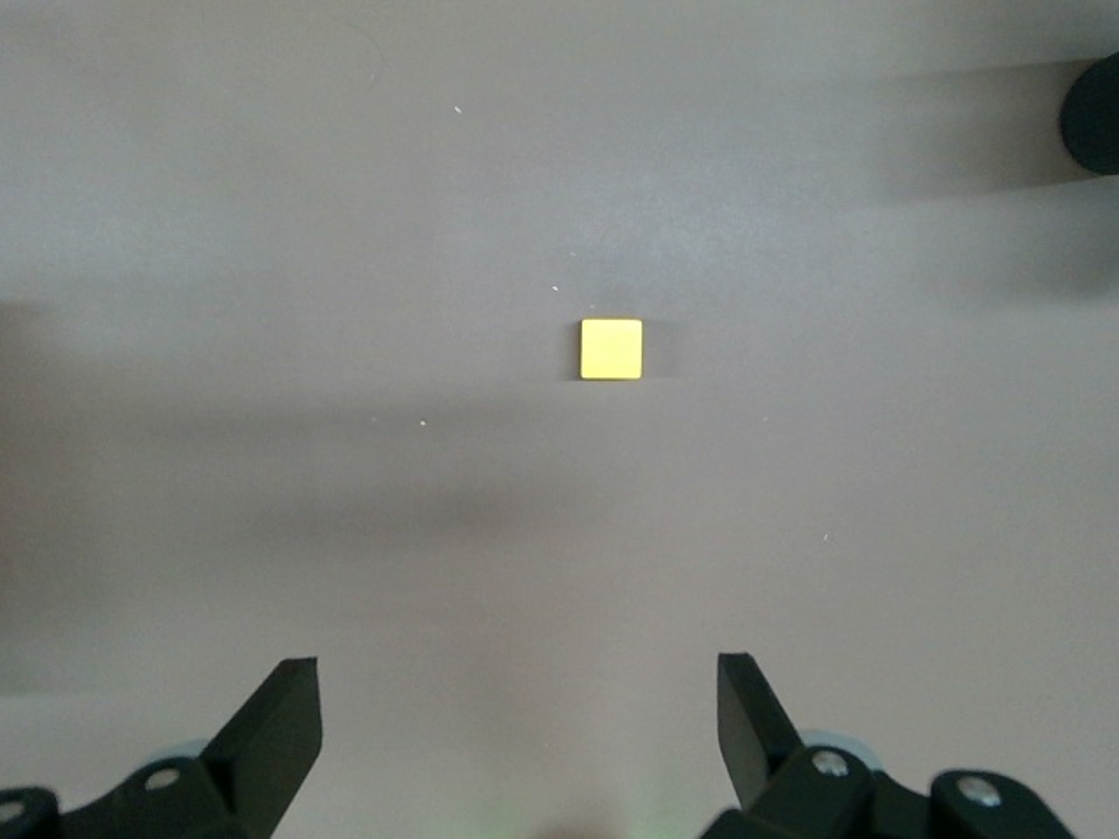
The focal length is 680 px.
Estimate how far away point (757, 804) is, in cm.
9.8
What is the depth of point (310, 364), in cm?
61.7
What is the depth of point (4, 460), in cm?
64.0
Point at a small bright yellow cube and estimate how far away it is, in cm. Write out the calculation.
Pixel: (612, 339)
Edges: (581, 348), (642, 348)
Size in the image = 642 - 581 = 61 px
Physical size ~ 5.1 cm
Depth = focal length * physical size / size in the image = 680 * 5.1 / 61 = 56.9 cm
